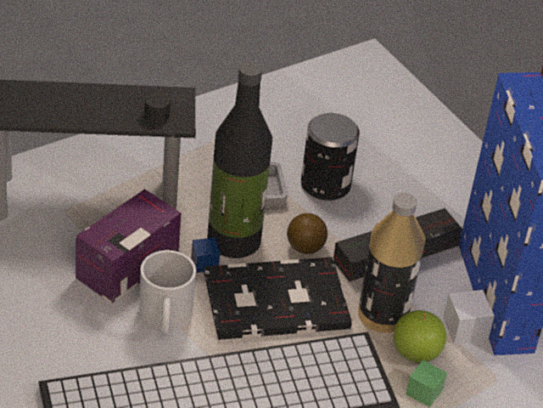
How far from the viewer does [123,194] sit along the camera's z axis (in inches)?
87.70

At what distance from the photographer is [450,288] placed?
214.5 centimetres

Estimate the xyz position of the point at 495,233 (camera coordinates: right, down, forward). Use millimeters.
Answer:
(292, 38, 2034)

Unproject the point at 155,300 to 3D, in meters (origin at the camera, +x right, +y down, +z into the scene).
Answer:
(-0.148, 0.123, 2.006)

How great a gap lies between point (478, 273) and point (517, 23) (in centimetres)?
205.3

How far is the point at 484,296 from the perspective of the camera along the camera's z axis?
2072 mm

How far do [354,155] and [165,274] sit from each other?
339mm

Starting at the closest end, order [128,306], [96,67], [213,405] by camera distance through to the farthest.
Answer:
[213,405]
[128,306]
[96,67]

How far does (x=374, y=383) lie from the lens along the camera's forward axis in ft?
6.511

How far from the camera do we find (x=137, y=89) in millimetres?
2133

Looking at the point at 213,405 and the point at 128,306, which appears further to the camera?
the point at 128,306

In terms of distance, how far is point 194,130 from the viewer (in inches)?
81.91

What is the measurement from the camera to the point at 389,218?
1.974 m

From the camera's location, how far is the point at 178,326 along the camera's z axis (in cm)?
204.2

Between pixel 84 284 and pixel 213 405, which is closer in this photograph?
pixel 213 405

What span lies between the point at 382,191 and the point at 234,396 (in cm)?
46.7

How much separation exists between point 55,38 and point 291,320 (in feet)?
6.398
